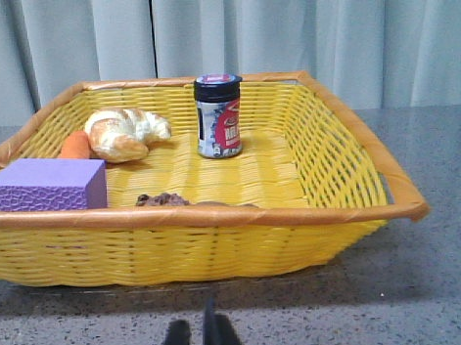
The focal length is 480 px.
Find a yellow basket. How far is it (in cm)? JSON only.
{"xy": [310, 163], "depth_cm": 43.2}
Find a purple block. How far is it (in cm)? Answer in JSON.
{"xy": [34, 183], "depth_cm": 28.5}
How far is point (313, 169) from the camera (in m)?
0.419
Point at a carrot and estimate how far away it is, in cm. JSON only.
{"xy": [75, 147], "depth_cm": 45.2}
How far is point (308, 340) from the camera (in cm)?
25.2
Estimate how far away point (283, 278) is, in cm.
30.6
